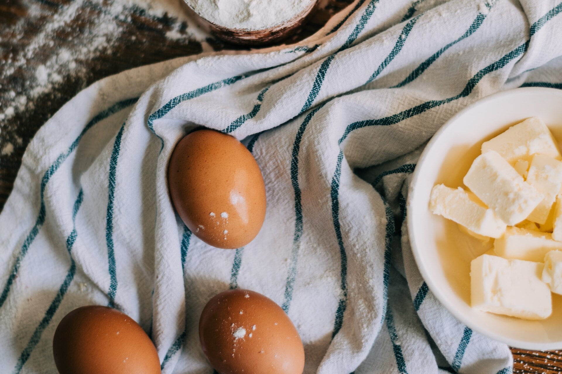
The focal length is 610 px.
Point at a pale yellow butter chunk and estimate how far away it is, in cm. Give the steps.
Position in the image: (465, 211)
Edge pixels: (431, 192), (503, 231)
Apparent span = sqrt((503 - 431)**2 + (231 - 192)**2) = 82 px
Physical span ~ 3.7 cm
Depth = focal length * physical span / apparent span = 610 * 3.7 / 82 = 27.5 cm
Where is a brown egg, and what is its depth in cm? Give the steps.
Position in the image: (217, 189)
Edge pixels: (191, 133), (242, 246)
Apparent span = sqrt((242 - 191)**2 + (246 - 133)**2) = 124 px
Physical span ~ 5.8 cm
Depth = focal length * physical span / apparent span = 610 * 5.8 / 124 = 28.5 cm
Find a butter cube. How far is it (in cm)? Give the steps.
Position in the image: (502, 188)
Edge pixels: (472, 162), (529, 214)
Apparent span = sqrt((529 - 472)**2 + (214 - 162)**2) = 77 px
Physical span ~ 3.4 cm
Depth = focal length * physical span / apparent span = 610 * 3.4 / 77 = 26.9 cm
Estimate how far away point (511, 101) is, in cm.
27.4
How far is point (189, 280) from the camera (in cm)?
32.0
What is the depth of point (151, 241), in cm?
32.0
